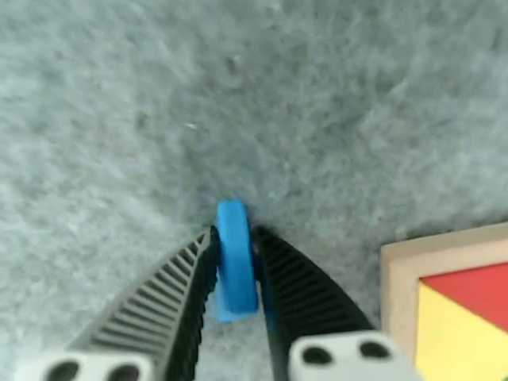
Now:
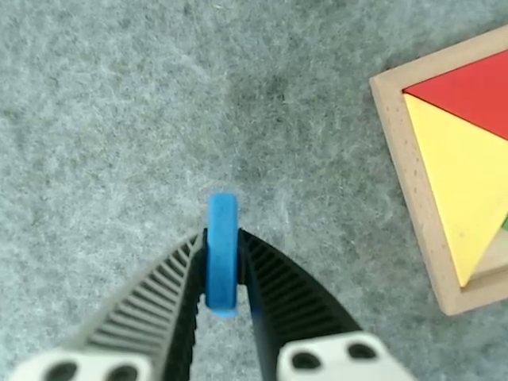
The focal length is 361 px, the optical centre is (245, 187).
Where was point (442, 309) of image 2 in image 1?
out of view
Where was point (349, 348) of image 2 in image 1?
on the gripper
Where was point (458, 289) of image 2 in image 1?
out of view
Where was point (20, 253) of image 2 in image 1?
out of view
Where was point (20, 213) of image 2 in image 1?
out of view
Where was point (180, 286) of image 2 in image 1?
on the gripper
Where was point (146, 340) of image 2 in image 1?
on the gripper
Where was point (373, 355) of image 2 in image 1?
on the gripper
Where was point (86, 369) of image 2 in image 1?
on the gripper
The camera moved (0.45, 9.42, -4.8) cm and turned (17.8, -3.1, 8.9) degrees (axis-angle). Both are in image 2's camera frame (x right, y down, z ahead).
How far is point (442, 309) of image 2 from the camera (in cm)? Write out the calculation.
Match in image 1: out of view, so can't triangulate
Depth ≈ 16.8 cm
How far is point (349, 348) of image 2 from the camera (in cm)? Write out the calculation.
Match in image 1: it moves with the camera, so can't triangulate
Depth ≈ 7.7 cm
